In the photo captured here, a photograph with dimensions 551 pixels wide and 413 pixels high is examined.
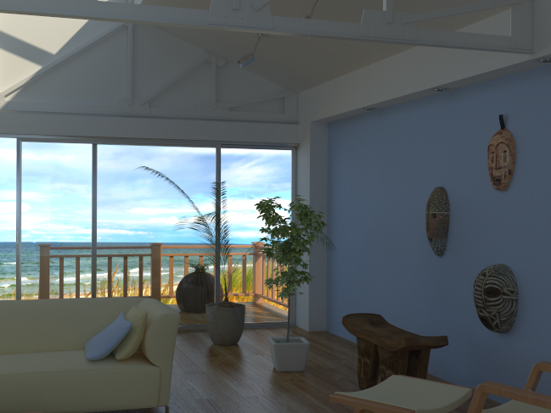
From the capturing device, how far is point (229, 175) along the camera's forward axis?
26.4 feet

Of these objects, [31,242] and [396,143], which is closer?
[396,143]

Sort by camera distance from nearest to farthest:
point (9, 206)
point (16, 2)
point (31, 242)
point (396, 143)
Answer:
point (16, 2)
point (396, 143)
point (31, 242)
point (9, 206)

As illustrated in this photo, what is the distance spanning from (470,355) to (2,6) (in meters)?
3.86

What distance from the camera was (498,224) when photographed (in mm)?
5133

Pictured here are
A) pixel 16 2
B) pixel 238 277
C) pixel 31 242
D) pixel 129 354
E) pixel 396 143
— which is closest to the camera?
pixel 16 2

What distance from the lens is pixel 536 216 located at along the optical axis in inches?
187

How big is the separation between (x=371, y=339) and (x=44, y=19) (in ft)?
15.1

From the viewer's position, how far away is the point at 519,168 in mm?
4931

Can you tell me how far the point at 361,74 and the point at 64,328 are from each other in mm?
3407

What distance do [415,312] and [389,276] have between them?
20.9 inches

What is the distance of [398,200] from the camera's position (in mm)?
6474

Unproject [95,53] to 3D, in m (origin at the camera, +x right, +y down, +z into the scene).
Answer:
(-1.82, -1.54, 7.58)

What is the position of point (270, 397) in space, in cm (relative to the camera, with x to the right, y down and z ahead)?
(-4, 132, 518)

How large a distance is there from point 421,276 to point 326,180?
214cm

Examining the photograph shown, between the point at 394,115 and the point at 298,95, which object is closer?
the point at 394,115

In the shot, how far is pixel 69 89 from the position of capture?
7.50m

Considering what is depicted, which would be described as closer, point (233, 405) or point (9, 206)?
point (233, 405)

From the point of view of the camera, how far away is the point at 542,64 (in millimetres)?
4686

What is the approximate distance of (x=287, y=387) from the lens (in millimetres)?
5472

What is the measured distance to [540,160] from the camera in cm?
473

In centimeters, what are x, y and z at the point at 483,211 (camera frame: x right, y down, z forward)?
(145, 4, 530)

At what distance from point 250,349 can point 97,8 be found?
3977 mm
